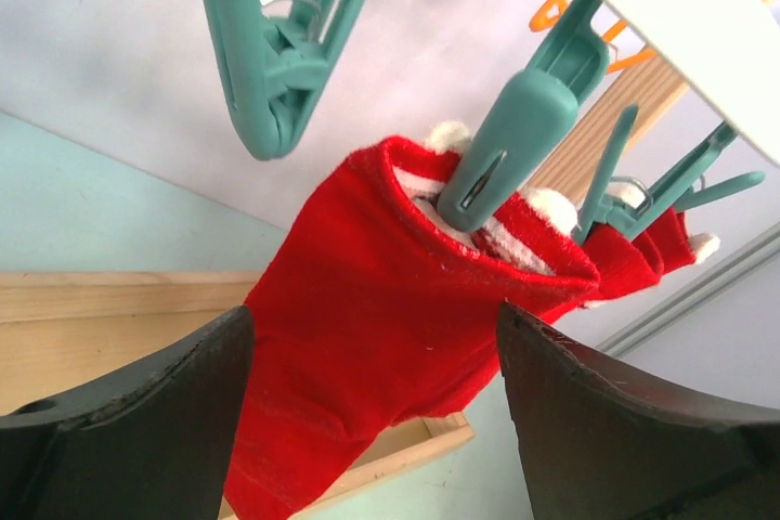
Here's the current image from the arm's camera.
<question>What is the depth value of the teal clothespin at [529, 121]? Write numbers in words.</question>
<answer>eleven centimetres</answer>
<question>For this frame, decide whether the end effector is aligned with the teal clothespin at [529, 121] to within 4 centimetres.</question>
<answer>nope</answer>
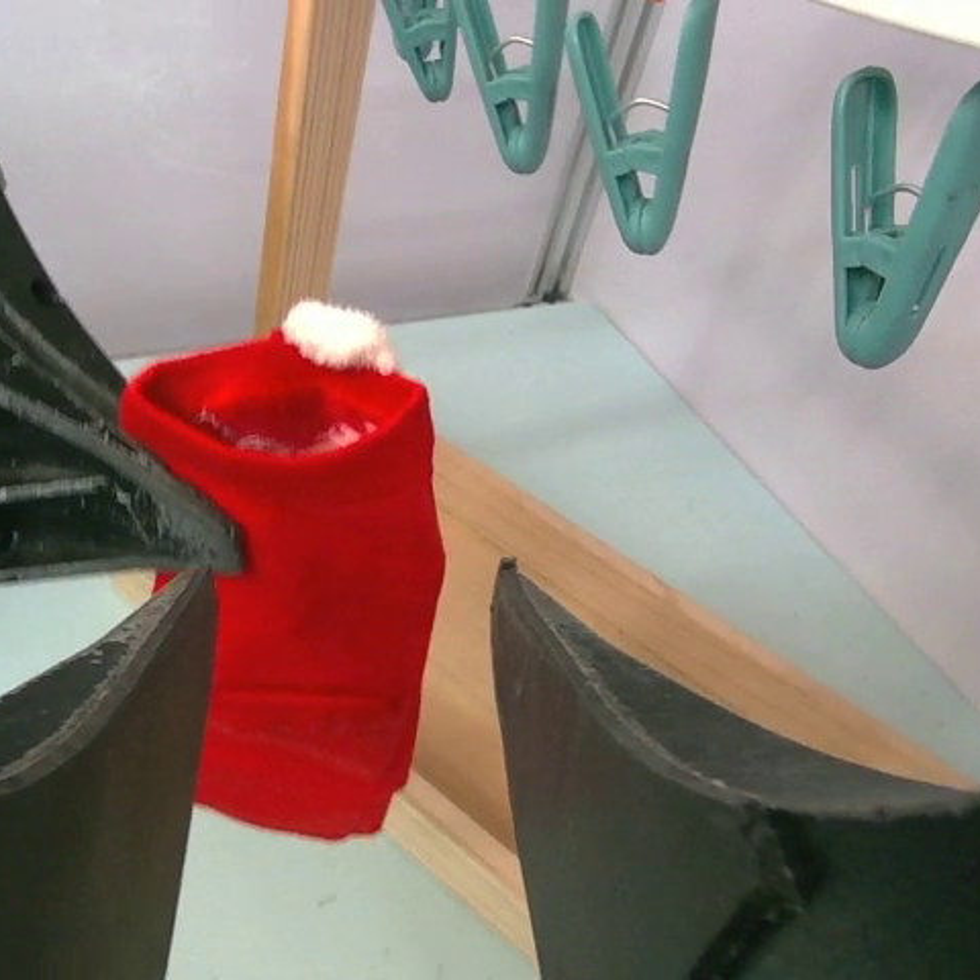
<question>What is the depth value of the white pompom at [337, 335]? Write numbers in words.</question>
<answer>nineteen centimetres</answer>
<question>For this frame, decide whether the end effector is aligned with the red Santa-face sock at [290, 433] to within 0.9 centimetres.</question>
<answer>nope</answer>
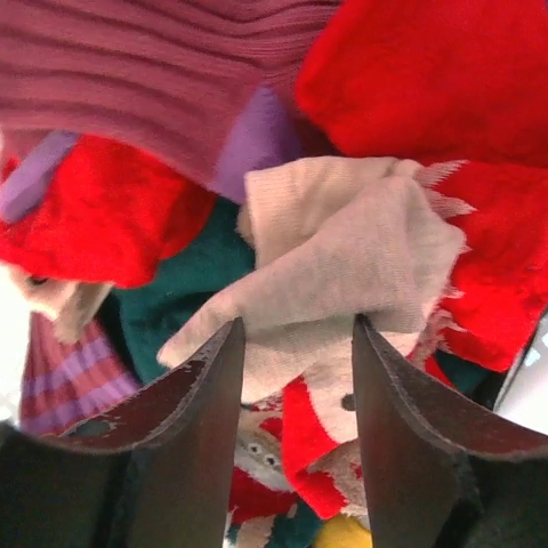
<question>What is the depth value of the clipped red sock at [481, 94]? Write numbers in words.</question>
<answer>sixteen centimetres</answer>
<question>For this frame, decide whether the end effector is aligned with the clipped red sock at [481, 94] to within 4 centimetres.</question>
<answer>nope</answer>
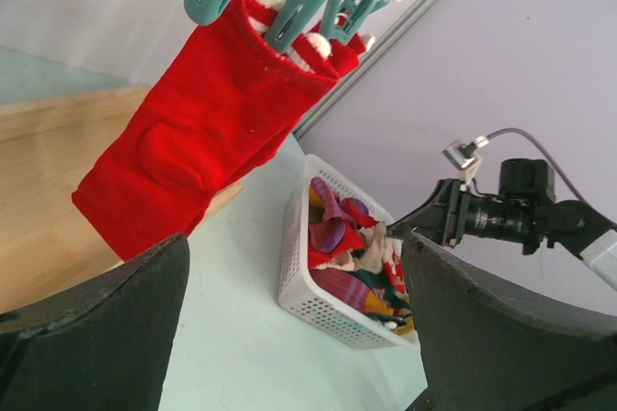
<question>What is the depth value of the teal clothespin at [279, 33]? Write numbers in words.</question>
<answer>twenty centimetres</answer>
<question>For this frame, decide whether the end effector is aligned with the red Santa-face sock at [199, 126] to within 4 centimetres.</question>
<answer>nope</answer>
